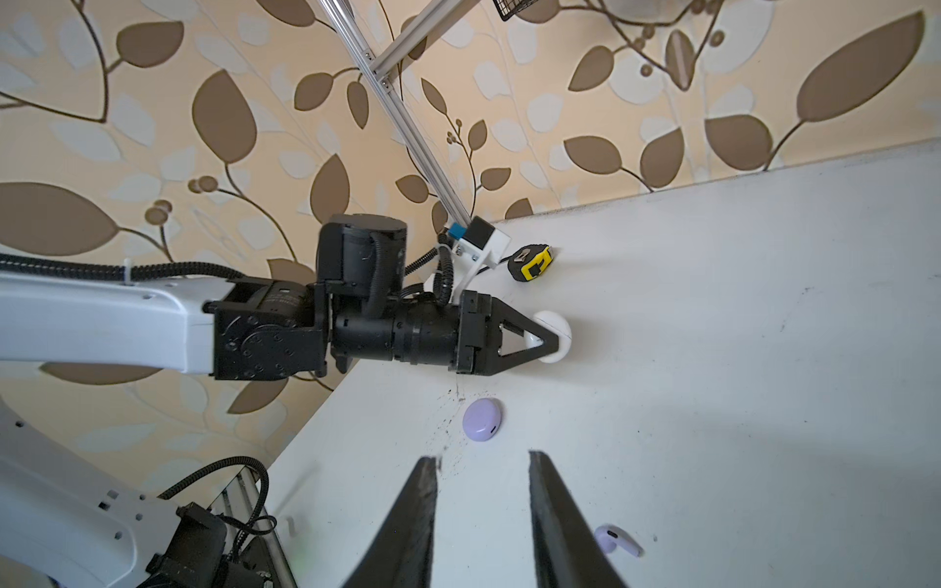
In the real world, how wide is the lilac charging case? 4.9 centimeters
